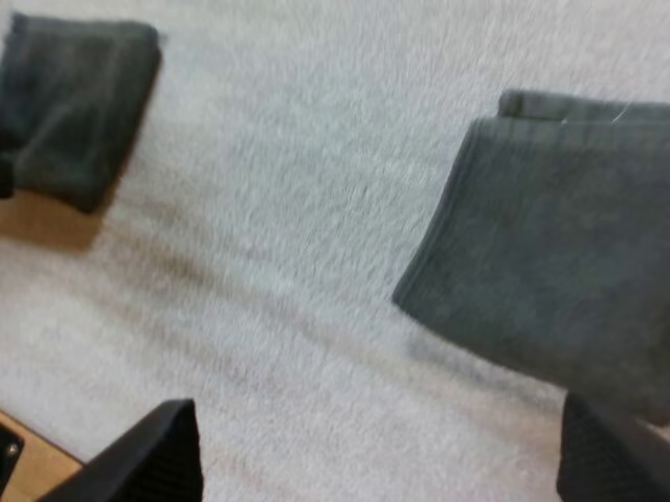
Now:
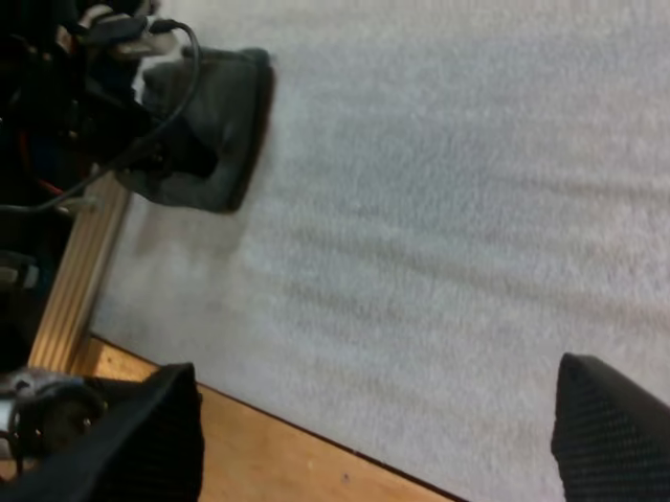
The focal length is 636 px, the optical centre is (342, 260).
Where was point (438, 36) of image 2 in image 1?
[365, 63]
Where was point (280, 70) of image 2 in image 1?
[169, 56]
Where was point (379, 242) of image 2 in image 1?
[267, 293]
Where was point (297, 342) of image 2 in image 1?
[153, 396]
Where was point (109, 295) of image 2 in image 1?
out of view
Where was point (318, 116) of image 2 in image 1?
[211, 124]
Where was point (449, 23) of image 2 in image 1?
[380, 52]
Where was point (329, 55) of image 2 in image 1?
[233, 54]
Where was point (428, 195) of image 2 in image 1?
[332, 250]
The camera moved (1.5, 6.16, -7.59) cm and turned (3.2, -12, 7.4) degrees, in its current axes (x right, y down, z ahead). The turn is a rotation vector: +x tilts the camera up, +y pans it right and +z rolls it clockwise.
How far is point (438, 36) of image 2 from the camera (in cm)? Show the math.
In image 1: (365, 63)
Lens distortion: small
With the camera's turn undone = (365, 63) rotated by (-3.2, 12, -7.4) degrees = (476, 87)
Parallax in y = 87 - 36 = 51 px
Pixels from centre = 87 - 260 = -173 px
Depth = (focal length · move down - pixels from centre · move ahead) / parallax = (636 · 6.16 - (-173) · (-7.59)) / 51 = (3917.76 - 1313.07) / 51 = 2604.69 / 51 = 51.1 cm
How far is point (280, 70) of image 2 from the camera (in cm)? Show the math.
In image 1: (169, 56)
Lens distortion: small
With the camera's turn undone = (169, 56) rotated by (-3.2, 12, -7.4) degrees = (286, 116)
Parallax in y = 116 - 70 = 46 px
Pixels from centre = 116 - 260 = -144 px
Depth = (focal length · move down - pixels from centre · move ahead) / parallax = (636 · 6.16 - (-144) · (-7.59)) / 46 = (3917.76 - 1092.96) / 46 = 2824.8 / 46 = 61.4 cm
